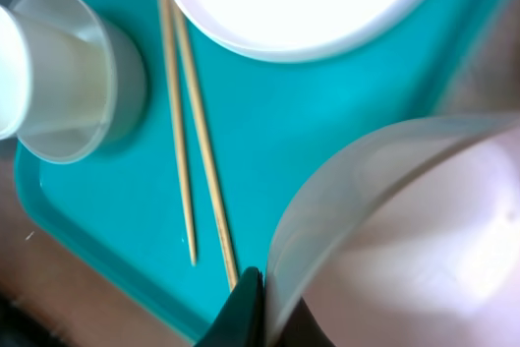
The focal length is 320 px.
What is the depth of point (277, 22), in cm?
20.0
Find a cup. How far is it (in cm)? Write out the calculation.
Location: (29, 77)
Opposite edges: (29, 19), (29, 134)
Size in pixels = 134 − 19 = 115 px
Real size ≈ 6.6 cm
Distance from the camera = focal length × real size ÷ size in pixels = 320 × 6.6 ÷ 115 = 18.4 cm
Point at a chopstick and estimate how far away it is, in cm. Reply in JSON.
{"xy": [170, 60], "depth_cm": 23.6}
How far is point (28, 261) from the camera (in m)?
0.347
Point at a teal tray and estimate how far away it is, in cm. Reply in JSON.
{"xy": [290, 111], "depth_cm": 21.4}
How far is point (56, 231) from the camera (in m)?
0.298
